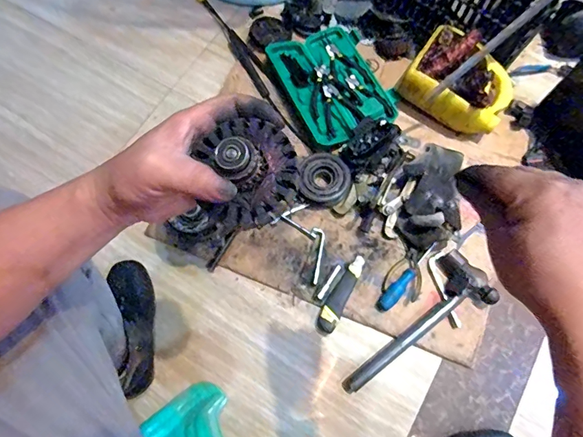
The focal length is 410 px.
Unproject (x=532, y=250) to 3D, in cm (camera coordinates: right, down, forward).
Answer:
(15.2, 2.0, 26.1)

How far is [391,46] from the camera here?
100.5cm

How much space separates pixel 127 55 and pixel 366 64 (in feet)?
1.977

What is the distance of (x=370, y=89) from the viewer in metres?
0.958

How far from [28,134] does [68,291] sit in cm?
72.1

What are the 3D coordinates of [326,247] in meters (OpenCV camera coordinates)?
(0.073, 0.061, 0.854)

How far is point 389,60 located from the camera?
1010 millimetres

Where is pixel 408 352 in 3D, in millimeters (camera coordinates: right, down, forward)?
(220, 252, 778)

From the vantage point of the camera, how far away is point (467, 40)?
2.853 ft

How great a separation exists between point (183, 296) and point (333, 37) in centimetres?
71.5

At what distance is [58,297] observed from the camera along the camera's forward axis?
1.279 ft

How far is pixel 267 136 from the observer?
296 millimetres

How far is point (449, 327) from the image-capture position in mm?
792

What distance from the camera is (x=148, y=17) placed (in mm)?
1084

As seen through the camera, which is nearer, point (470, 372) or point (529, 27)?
point (470, 372)

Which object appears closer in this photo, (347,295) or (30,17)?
(347,295)

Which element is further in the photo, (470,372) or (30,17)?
(30,17)

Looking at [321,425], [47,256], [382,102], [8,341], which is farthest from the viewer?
[382,102]

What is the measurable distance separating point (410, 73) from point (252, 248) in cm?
50.2

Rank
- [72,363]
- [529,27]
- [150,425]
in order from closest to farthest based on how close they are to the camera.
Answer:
1. [72,363]
2. [150,425]
3. [529,27]

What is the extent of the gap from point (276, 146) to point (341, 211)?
580 mm

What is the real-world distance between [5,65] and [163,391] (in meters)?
0.902

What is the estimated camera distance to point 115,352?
0.617 meters
